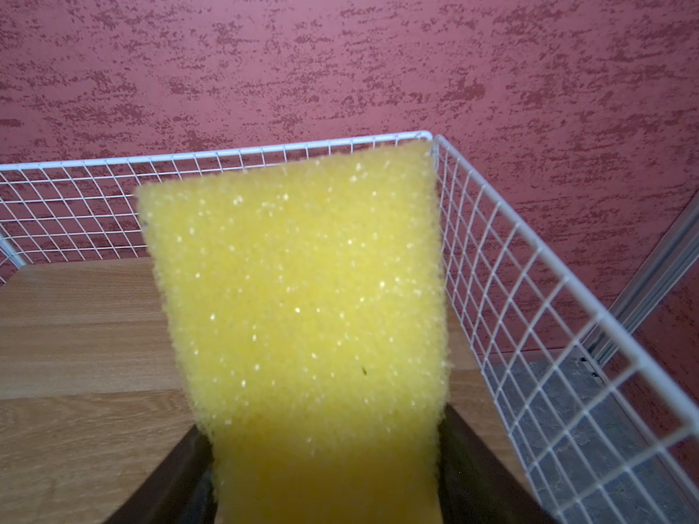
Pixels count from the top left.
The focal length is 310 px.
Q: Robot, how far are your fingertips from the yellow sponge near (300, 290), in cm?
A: 5.2 cm
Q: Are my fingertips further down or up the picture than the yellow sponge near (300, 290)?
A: down
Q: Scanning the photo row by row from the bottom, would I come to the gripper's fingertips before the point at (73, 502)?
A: no
